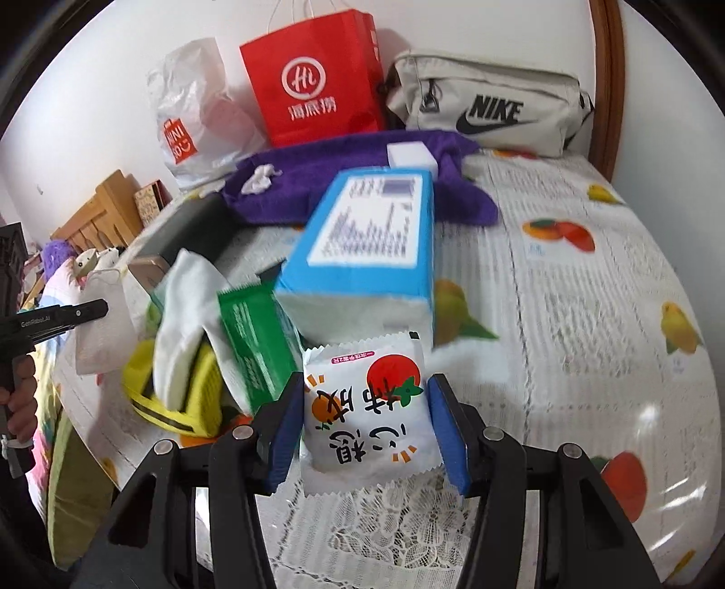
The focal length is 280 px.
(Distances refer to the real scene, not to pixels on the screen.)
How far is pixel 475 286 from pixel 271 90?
502 millimetres

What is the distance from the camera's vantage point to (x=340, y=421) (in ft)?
0.344

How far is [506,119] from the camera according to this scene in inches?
13.04

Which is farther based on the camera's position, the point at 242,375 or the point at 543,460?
the point at 242,375

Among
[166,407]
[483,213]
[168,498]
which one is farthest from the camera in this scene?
[483,213]

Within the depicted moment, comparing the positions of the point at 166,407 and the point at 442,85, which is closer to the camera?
the point at 166,407

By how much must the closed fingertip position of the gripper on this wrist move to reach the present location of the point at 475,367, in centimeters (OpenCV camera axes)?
(6.6, 0.1, 3.5)

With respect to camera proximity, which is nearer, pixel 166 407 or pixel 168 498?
pixel 168 498

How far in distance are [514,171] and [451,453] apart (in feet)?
1.293

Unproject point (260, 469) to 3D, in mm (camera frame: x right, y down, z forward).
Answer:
(-30, 45, 65)

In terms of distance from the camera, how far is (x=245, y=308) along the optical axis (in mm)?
188

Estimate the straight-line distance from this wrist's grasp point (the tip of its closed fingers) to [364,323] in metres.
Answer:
0.047

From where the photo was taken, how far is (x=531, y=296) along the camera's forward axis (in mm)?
190

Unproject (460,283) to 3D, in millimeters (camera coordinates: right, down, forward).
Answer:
(72, -19, 210)

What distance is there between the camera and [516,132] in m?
0.343

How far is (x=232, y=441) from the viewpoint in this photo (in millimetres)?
69

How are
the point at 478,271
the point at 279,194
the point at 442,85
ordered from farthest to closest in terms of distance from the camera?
the point at 442,85
the point at 279,194
the point at 478,271

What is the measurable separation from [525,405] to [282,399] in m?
0.136

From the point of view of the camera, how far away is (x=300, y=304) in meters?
0.161

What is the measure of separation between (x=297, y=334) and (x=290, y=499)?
0.107 metres

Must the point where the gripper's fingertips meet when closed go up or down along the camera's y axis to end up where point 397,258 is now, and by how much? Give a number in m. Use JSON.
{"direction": "up", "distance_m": 0.064}

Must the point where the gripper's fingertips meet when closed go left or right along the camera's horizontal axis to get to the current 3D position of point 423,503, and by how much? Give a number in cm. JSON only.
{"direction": "right", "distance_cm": 2.8}

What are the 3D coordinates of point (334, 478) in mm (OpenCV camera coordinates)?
(-13, 68, 96)

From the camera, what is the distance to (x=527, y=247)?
0.224 meters

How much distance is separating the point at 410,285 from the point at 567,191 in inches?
12.68

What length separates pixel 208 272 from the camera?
19.7cm

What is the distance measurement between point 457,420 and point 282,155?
1.609ft
